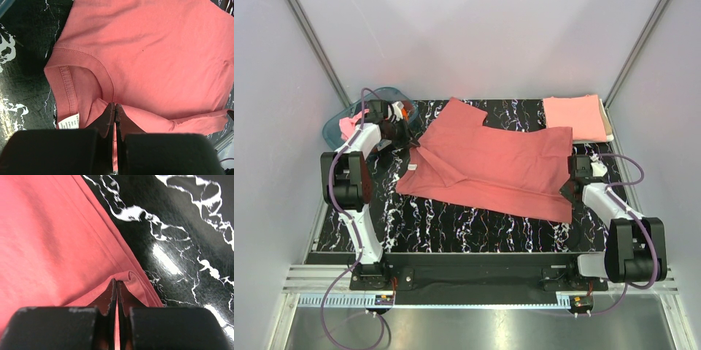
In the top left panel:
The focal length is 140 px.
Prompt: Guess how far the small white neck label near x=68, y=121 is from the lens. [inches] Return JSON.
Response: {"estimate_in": 8}

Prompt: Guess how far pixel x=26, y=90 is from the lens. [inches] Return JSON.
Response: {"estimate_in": 7}

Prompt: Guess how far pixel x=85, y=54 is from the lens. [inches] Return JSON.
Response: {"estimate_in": 7}

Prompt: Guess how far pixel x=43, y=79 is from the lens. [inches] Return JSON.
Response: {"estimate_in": 7}

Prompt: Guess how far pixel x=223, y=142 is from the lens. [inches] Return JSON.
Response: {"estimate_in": 28}

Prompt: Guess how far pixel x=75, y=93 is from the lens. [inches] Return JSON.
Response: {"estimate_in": 8}

